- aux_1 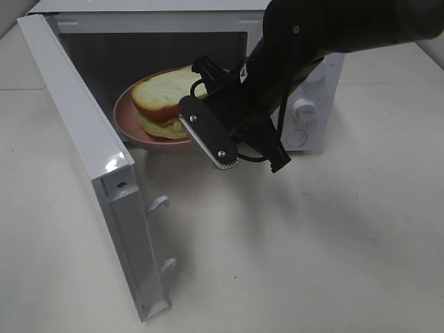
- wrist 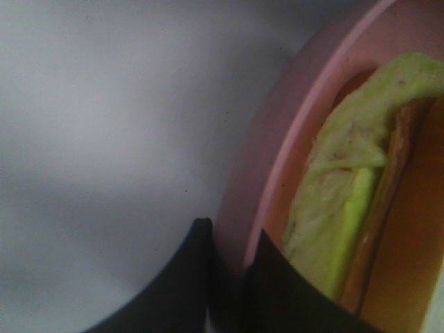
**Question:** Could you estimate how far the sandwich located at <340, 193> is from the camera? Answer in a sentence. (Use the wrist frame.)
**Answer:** The distance between the lens and the sandwich located at <340, 193> is 12.9 cm.

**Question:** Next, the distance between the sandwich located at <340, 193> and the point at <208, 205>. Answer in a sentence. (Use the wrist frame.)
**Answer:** In the real scene, the sandwich located at <340, 193> and the point at <208, 205> are separated by 15.2 cm, point to point.

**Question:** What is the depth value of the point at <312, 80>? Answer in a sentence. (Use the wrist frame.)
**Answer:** The picture puts the point at <312, 80> at a depth of 9.0 cm.

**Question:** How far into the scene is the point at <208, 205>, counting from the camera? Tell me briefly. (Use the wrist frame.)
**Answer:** The camera depth at the point at <208, 205> is 26.8 cm.

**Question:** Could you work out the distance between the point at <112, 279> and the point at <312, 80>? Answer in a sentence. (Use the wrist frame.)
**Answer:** The distance from the point at <112, 279> to the point at <312, 80> is 21.4 cm.

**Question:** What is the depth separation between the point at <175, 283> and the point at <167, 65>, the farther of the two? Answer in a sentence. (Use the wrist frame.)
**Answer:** From the camera, the point at <167, 65> is more distant than the point at <175, 283> by 13.9 cm.

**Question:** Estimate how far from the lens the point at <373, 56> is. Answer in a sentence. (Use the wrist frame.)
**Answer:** Relative to the camera, the point at <373, 56> sits at a depth of 13.7 cm.

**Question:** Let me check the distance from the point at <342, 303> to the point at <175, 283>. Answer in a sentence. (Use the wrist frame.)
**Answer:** The real-world distance between the point at <342, 303> and the point at <175, 283> is approximately 7.7 cm.

